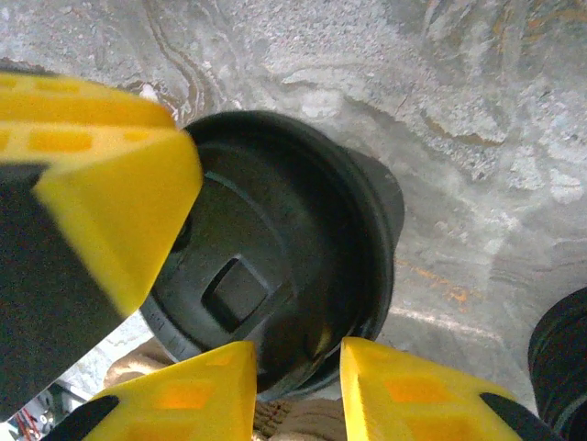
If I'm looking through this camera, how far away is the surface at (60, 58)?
Close to 288 millimeters.
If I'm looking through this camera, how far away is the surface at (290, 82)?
Close to 206 millimeters.
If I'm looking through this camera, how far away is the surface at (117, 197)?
Close to 66 millimeters.
